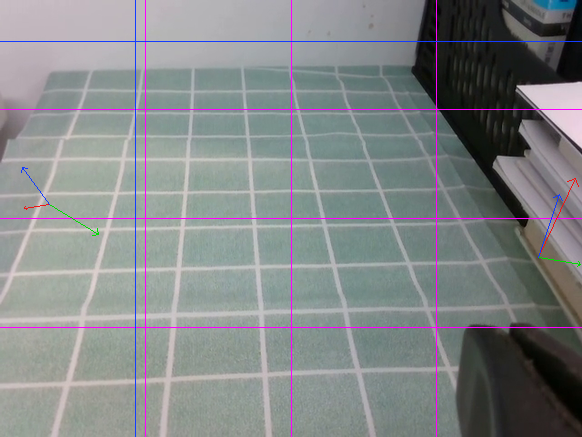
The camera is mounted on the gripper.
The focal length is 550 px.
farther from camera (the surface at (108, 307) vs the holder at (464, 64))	The holder at (464, 64).
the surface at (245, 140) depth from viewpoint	19.0in.
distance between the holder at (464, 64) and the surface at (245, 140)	8.2in.
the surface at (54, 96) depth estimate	20.7in.
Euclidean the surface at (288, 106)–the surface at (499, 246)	9.6in.
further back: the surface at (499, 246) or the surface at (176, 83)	The surface at (176, 83).
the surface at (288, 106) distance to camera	21.0in.
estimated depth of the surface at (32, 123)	19.1in.
